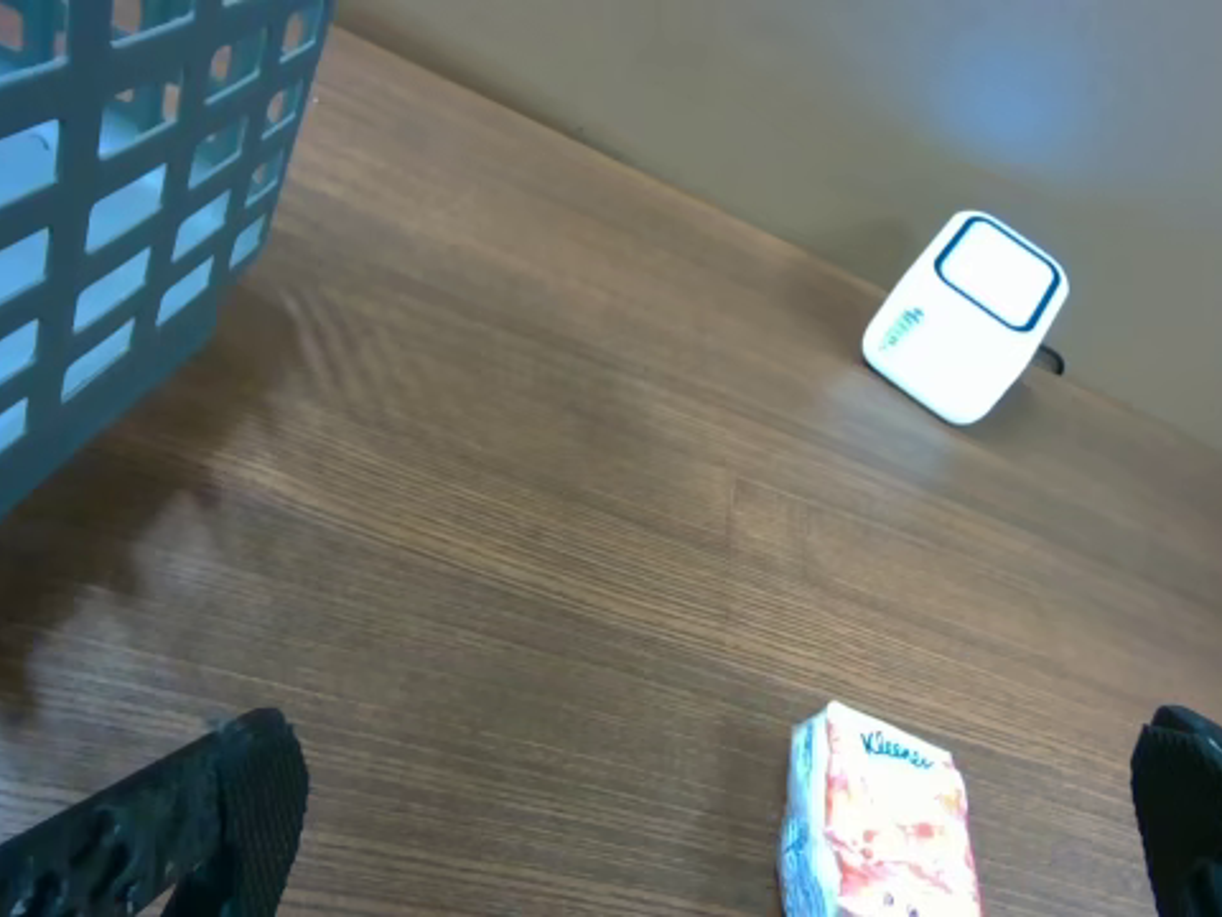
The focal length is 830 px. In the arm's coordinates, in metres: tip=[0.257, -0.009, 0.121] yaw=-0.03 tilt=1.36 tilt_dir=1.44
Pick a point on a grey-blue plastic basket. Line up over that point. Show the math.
Grey-blue plastic basket: pixel (105, 110)
Spot straight below the gripper: below the picture
Gap right in the picture: about -0.121 m
Gap up in the picture: about 0.105 m
Picture right, in the arm's axes = (cos(yaw), sin(yaw)) = (cos(-0.03), sin(-0.03)) = (1.000, -0.030)
Picture up, in the arm's axes = (-sin(yaw), cos(yaw)) = (0.030, 1.000)
Move = gap right * picture right + gap up * picture up = -0.121 * (1.000, -0.030) + 0.105 * (0.030, 1.000) = (-0.118, 0.109) m
Goal = tip + move = (0.257, -0.009) + (-0.118, 0.109) = (0.139, 0.100) m
Distance to move = sqrt((-0.118)^2 + 0.109^2) = 0.161 m
Lined up already (within 0.02 m)? 0.161 >= 0.02, so no
